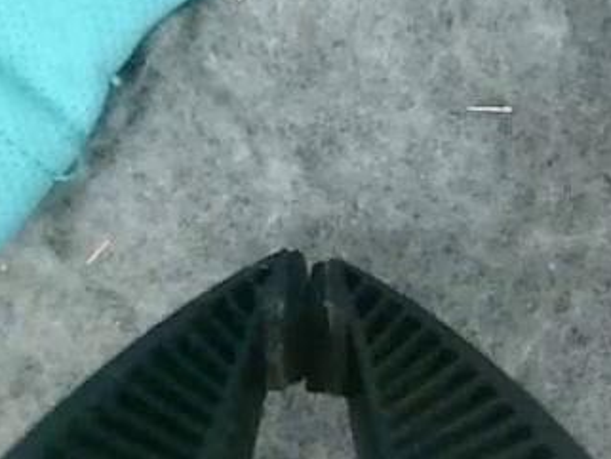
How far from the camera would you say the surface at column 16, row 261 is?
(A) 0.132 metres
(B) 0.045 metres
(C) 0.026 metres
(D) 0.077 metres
A

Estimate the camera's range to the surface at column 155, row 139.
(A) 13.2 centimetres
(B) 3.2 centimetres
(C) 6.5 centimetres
A

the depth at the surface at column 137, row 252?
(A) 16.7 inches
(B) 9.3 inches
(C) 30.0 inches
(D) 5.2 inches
D

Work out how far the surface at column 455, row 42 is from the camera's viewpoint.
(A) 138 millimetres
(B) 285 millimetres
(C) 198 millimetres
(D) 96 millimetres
A

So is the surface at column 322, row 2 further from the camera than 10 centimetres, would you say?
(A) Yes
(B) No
A

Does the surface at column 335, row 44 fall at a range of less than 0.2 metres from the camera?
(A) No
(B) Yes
B

